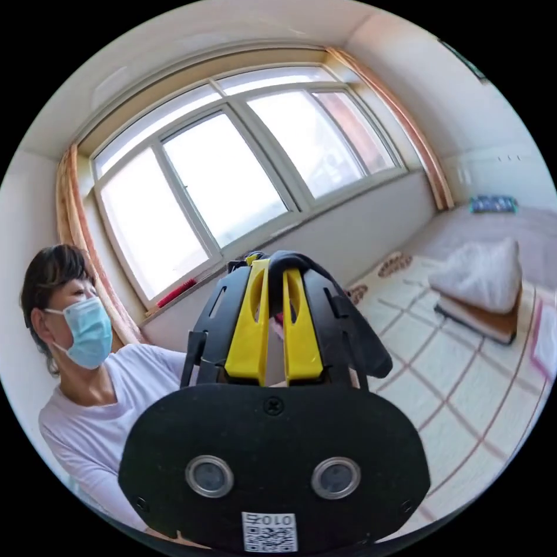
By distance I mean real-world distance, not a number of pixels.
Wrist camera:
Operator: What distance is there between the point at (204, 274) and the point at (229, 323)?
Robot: Approx. 101.5 cm
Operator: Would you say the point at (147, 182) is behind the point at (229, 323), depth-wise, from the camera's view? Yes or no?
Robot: Yes
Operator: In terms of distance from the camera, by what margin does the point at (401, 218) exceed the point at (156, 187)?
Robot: Approx. 20.5 cm
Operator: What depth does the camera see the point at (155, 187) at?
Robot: Approx. 86.5 cm
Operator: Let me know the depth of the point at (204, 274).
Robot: Approx. 98.5 cm
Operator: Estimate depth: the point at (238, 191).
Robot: Approx. 100.7 cm
